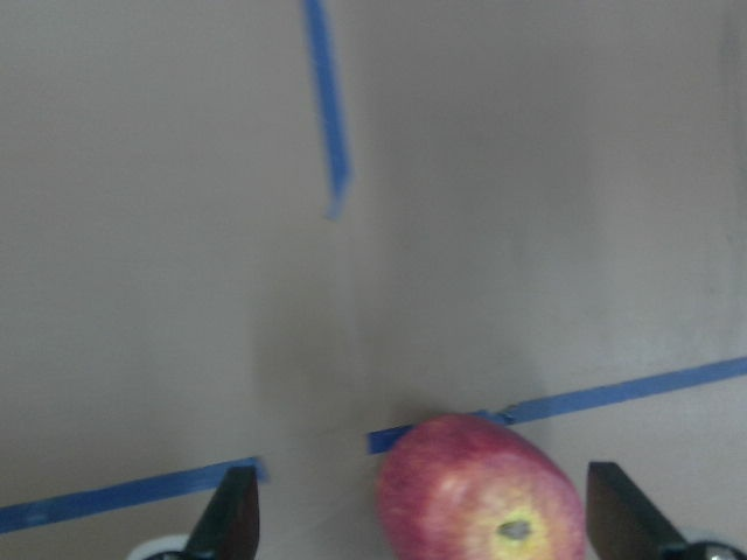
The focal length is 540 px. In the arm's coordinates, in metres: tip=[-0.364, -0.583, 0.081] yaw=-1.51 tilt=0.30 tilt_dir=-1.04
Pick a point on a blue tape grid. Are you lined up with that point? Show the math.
Blue tape grid: at (577, 401)
Going straight down, the gripper lands at: (357, 416)
Error right in the picture ≈ 0.112 m
Error up in the picture ≈ -0.003 m
Picture right, in the arm's axes = (cos(yaw), sin(yaw)) = (cos(-1.51), sin(-1.51)) = (0.061, -0.998)
Picture up, in the arm's axes = (-sin(yaw), cos(yaw)) = (0.998, 0.061)
Move = error right × picture right + error up × picture up = 0.112 × (0.061, -0.998) + (-0.003) × (0.998, 0.061) = (0.004, -0.112) m
Goal = tip + move = (-0.364, -0.583) + (0.004, -0.112) = (-0.360, -0.695) m
Distance to move = √(0.004² + (-0.112)²) = 0.112 m
Lined up (within 0.02 m)? 0.112 ≥ 0.02, so no
